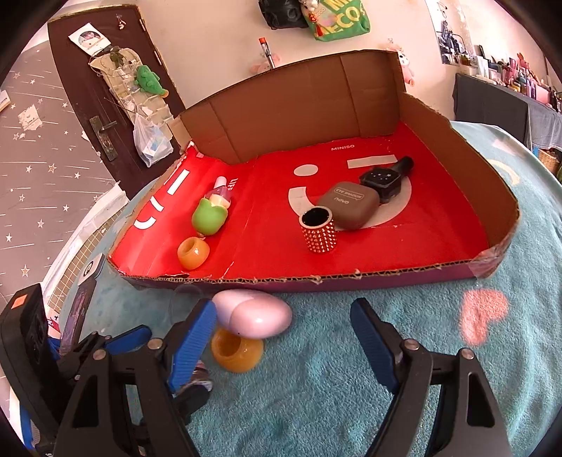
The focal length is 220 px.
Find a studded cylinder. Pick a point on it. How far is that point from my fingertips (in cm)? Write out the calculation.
Where the fingertips would meet: pixel (283, 303), depth ≈ 12.9 cm
Studded cylinder: pixel (318, 233), depth ≈ 15.3 cm
Ahead = object depth - fingertip depth = 15.3 - 12.9 = 2.4 cm
Right of the fingertips ≈ 2.5 cm
Down from the fingertips ≈ -4.4 cm
Total distance = √(ahead² + right² + down²) = √(2.4² + 2.5² + (-4.4)²) = 5.6 cm
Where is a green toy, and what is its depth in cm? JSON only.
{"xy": [208, 218], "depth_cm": 22.1}
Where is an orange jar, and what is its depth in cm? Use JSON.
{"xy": [193, 253], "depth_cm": 20.3}
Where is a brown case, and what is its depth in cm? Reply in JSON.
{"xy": [349, 204], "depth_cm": 17.0}
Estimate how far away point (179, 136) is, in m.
0.30
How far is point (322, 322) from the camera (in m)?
0.13
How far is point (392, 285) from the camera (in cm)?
12.4
